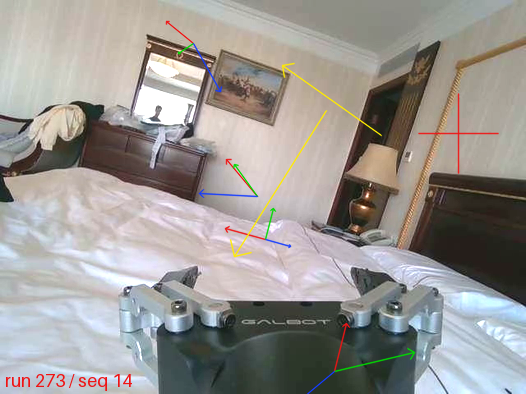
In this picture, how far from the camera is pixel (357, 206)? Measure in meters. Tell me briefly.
Pixel (357, 206) appears at a camera distance of 2.56 m.
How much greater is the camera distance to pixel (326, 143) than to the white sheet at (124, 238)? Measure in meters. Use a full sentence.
The additional distance from the camera to pixel (326, 143), beyond the white sheet at (124, 238), is 2.93 m.
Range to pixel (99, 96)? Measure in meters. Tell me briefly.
In camera coordinates, pixel (99, 96) has a depth of 3.50 m.
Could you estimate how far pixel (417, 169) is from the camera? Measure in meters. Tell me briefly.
Pixel (417, 169) has a depth from the camera of 2.40 m.
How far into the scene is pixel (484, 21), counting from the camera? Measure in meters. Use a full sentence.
Relative to the camera, pixel (484, 21) sits at a depth of 2.14 m.
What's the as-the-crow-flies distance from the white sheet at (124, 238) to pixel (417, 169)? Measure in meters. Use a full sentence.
The distance from the white sheet at (124, 238) to pixel (417, 169) is 2.19 m.
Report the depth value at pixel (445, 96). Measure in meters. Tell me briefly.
The scene depth at pixel (445, 96) is 2.32 m.
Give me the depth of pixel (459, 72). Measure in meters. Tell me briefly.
The camera is separated from pixel (459, 72) by 2.22 m.
